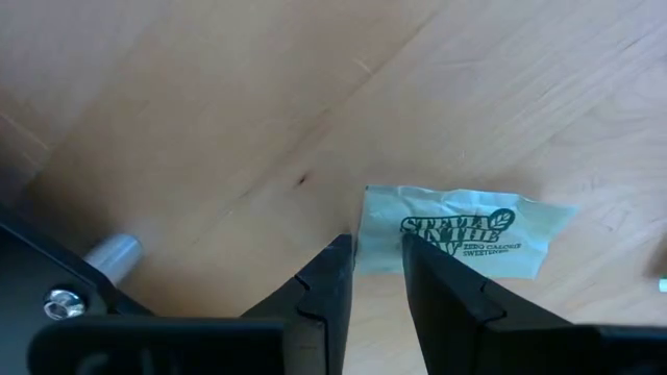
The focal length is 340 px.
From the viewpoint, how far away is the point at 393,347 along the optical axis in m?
0.129

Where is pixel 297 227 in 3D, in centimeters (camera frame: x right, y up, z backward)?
(-1.3, -1.2, -10.9)

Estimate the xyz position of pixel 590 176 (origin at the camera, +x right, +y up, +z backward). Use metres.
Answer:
(0.080, 0.004, -0.105)

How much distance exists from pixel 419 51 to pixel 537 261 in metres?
0.080

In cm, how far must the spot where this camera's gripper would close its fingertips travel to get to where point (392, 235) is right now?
1.0

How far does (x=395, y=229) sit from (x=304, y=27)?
0.217 feet

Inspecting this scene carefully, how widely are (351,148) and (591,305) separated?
0.109 metres

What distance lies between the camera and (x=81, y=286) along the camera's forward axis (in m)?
0.086

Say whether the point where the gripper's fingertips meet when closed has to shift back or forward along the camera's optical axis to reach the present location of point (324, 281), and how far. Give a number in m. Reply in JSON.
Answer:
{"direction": "back", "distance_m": 0.037}

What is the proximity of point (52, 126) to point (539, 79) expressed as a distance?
138 millimetres

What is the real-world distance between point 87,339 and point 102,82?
80 millimetres

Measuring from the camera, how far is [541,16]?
8.7 centimetres

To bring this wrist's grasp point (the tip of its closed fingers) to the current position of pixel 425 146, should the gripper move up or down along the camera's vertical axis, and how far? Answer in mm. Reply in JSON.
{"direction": "up", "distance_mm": 32}

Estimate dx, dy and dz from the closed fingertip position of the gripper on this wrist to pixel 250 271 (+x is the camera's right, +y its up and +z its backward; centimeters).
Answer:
(-3.9, -0.8, -0.5)

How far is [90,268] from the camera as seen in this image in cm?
8.9

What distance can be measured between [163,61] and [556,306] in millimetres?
153

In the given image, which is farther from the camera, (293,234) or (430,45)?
(293,234)

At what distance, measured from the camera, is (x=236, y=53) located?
89 millimetres

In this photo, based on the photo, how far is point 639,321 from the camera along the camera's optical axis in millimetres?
127

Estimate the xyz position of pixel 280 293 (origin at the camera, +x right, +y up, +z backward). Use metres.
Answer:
(-0.011, -0.021, -0.068)

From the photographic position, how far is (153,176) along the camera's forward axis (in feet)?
0.331

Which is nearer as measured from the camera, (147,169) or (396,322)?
(147,169)

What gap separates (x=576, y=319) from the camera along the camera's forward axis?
126 millimetres

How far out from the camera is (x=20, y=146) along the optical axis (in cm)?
9.6

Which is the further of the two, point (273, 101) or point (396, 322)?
point (396, 322)
